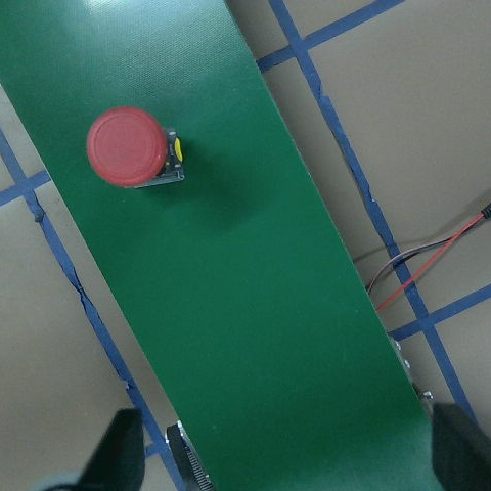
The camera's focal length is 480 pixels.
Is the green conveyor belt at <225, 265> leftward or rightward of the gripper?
Left
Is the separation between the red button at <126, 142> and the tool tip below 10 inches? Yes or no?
Yes
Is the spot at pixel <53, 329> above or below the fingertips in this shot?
Above
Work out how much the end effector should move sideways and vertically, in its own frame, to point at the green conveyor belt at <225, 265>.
Left: 1.1 inches, then up: 1.1 inches
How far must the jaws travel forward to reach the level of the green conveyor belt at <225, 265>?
6.0 inches
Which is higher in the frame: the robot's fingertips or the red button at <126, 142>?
The red button at <126, 142>
